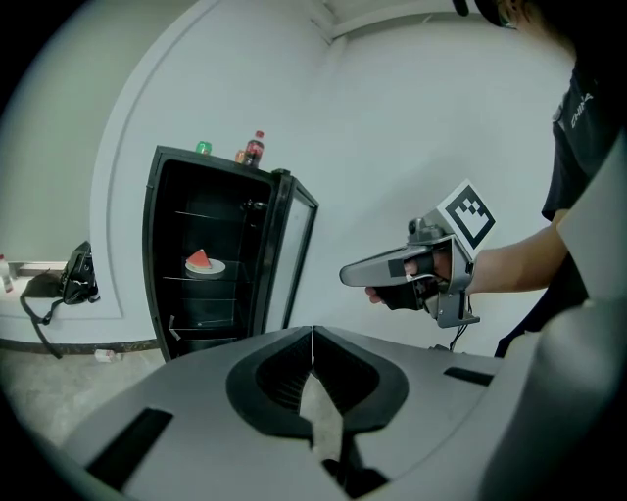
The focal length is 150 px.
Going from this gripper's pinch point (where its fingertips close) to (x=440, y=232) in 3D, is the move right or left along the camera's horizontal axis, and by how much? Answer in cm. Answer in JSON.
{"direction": "right", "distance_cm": 13.3}

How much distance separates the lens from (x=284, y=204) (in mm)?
423

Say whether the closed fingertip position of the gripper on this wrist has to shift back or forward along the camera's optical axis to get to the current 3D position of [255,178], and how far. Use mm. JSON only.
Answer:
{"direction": "forward", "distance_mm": 293}

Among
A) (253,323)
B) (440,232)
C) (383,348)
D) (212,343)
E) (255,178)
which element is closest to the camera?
(383,348)

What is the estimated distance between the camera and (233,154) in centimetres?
59.6

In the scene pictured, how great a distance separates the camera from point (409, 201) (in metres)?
0.54

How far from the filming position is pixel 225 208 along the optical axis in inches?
24.22

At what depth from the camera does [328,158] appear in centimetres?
77.0

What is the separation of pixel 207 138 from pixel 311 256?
0.81 m

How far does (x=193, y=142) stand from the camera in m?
0.47

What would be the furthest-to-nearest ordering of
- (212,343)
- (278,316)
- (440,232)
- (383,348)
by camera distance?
(278,316)
(212,343)
(440,232)
(383,348)

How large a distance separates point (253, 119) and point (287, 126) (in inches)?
8.29

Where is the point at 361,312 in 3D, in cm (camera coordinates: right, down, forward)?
(23.6, 29.8, 66.9)

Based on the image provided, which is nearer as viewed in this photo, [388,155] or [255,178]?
[255,178]

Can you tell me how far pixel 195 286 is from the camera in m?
0.62

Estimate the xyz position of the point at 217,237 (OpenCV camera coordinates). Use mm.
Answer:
(-457, -68, 631)

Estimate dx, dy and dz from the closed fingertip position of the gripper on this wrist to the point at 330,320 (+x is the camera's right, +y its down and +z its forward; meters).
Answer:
(0.088, 0.327, 0.659)

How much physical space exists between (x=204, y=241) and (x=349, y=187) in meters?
0.75

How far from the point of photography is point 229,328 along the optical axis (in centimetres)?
70.5

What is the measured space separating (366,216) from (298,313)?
2.295 ft

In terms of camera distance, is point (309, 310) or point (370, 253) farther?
point (309, 310)

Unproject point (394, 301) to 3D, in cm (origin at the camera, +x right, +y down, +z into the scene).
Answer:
(11.8, 7.4, 19.4)

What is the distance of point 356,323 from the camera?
26.98 inches

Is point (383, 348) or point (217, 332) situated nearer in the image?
point (383, 348)

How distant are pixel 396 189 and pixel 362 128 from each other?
0.41 meters

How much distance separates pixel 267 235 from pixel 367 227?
0.45 meters

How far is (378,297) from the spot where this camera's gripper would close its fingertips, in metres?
0.13
